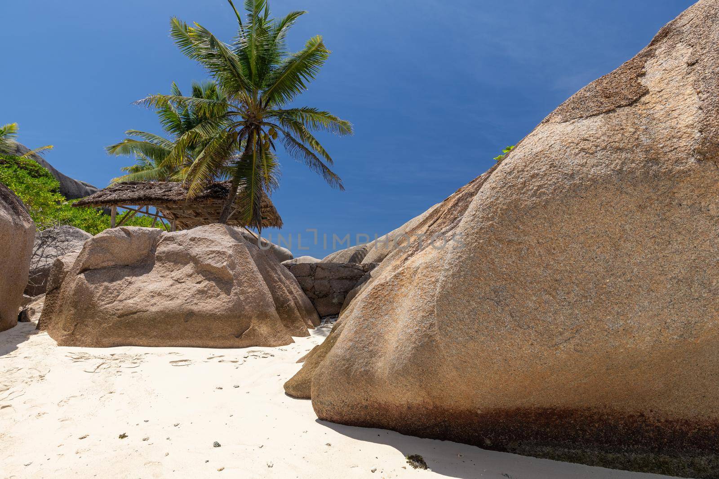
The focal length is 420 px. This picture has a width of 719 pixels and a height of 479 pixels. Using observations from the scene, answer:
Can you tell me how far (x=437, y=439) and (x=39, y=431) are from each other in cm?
260

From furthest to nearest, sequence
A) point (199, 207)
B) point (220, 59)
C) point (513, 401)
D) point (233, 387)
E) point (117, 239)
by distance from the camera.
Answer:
1. point (199, 207)
2. point (220, 59)
3. point (117, 239)
4. point (233, 387)
5. point (513, 401)

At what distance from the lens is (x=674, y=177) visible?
1.97 metres

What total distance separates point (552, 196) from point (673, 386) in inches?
48.1

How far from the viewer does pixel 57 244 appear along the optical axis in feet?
24.7

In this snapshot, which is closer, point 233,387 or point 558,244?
point 558,244

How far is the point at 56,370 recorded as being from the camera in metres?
3.90

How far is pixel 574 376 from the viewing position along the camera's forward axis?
7.14ft

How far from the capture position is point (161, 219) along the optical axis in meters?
17.2

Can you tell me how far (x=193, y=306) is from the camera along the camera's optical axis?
5094 millimetres

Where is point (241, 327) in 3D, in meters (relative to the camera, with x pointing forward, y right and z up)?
(5.12, -1.44, -1.07)

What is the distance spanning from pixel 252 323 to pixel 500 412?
350 centimetres

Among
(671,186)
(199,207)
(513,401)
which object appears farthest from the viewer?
(199,207)

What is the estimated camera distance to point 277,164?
543 inches

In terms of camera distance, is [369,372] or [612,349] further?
[369,372]

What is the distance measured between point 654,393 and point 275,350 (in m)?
3.73

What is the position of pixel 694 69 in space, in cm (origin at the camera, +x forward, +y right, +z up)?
(221, 176, 89)

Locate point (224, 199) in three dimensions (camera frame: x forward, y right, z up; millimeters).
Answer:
(14094, -4542, 1341)

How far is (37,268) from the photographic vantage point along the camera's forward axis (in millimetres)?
7145

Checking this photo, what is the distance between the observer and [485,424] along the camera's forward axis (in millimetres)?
2459

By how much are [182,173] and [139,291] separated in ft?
31.3

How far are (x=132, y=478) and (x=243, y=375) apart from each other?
1.73m
